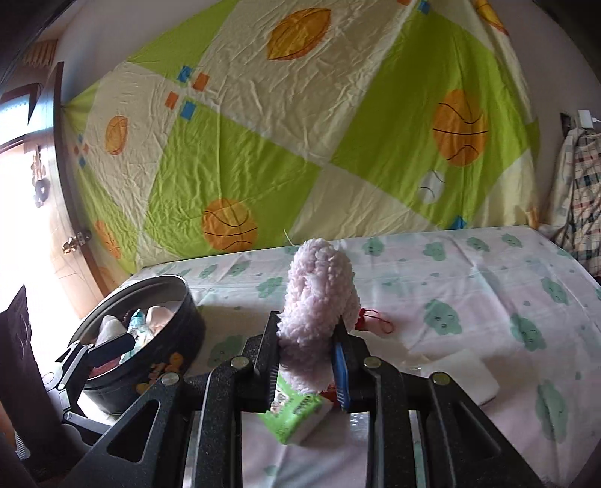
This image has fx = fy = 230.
Identify the one closer to the camera: the tin near (188,300) or the white flat block near (466,370).
Answer:
the white flat block
Estimate depth: the spot at pixel (270,232). Answer in centimeters.
Answer:
52.1 cm
how far the spot at pixel (270,232) from the tin near (188,300)
Answer in centimeters.
Answer:
27.8 cm
How much farther away does the spot at pixel (340,235) sit than the spot at pixel (416,77), in centimeters?
Answer:
21.1 cm
